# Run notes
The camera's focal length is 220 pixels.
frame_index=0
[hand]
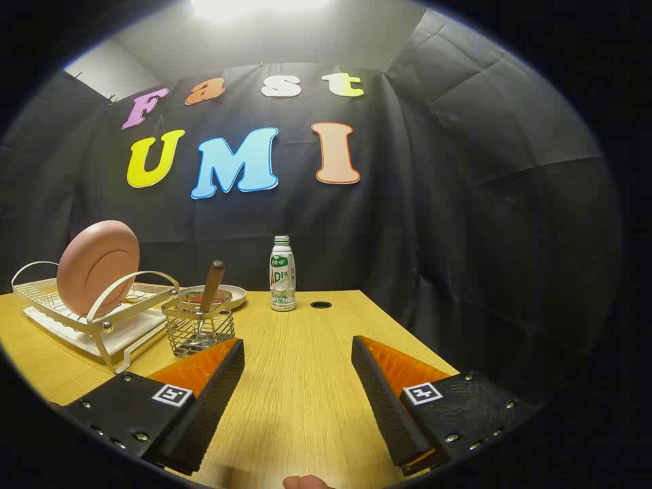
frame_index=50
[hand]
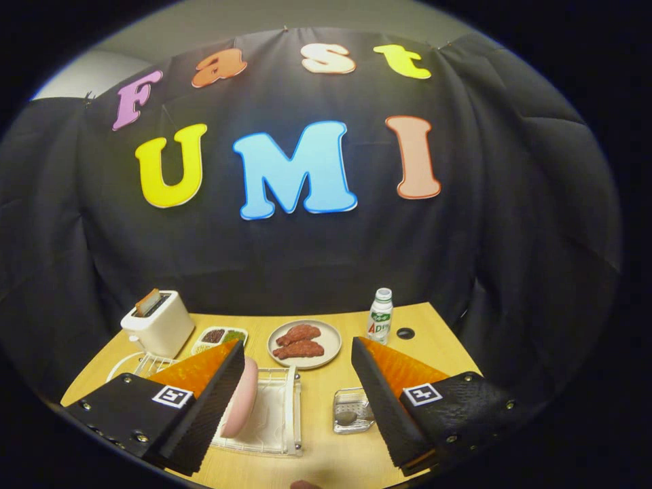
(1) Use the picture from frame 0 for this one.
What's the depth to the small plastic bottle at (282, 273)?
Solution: 47 centimeters
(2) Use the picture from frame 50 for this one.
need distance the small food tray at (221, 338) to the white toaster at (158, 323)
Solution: 20 centimeters
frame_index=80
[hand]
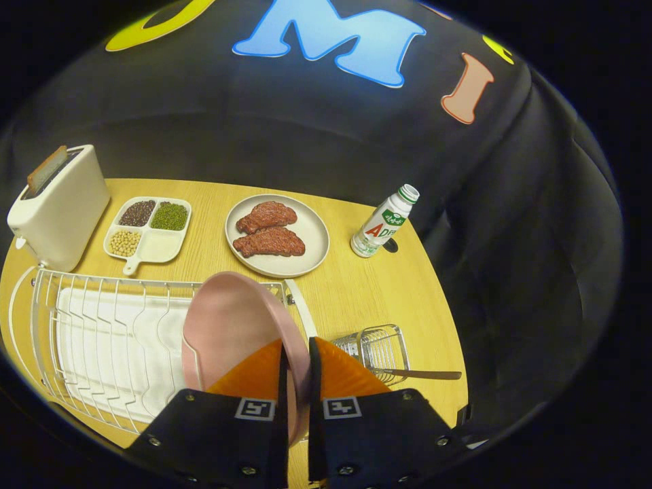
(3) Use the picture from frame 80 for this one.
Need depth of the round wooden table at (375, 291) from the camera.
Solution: 43 centimeters
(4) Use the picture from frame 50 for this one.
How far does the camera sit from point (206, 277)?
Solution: 67 centimeters
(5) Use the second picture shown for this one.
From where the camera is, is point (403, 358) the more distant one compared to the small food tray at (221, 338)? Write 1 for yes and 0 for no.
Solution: 0
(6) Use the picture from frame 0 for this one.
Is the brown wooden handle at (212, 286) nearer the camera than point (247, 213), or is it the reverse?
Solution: The brown wooden handle at (212, 286)
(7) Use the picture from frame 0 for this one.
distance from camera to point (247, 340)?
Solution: 29 centimeters
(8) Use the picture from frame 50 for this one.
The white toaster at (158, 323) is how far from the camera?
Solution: 42 centimeters
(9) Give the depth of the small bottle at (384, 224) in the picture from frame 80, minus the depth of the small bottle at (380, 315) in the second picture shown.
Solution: -6 centimeters
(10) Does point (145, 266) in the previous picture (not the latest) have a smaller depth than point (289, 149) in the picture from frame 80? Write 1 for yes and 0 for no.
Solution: 0
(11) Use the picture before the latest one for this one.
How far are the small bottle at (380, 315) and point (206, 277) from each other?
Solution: 57 centimeters
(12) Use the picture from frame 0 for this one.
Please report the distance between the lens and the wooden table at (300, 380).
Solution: 18 centimeters
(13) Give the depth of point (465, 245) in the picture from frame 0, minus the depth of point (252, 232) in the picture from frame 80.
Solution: 17 centimeters
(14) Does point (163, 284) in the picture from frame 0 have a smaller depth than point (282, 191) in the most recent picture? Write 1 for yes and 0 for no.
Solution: 0
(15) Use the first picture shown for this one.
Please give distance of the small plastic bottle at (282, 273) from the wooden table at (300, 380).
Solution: 31 centimeters
